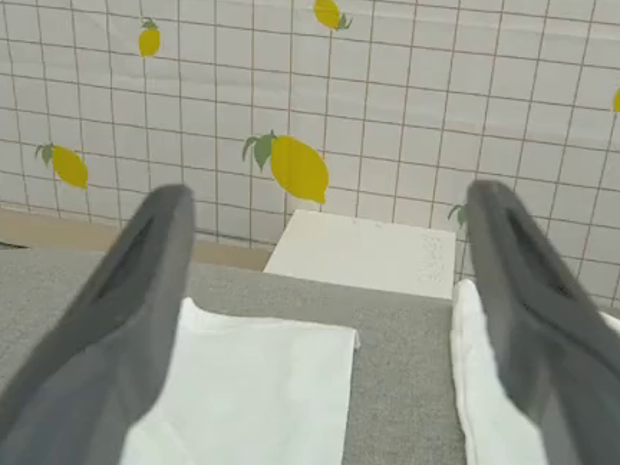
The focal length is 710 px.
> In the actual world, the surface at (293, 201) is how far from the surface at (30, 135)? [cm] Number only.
40.0
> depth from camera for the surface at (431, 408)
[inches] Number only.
13.5
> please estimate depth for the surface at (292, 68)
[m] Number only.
0.886
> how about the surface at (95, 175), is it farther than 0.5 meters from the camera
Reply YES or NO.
YES
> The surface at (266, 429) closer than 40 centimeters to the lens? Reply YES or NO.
YES
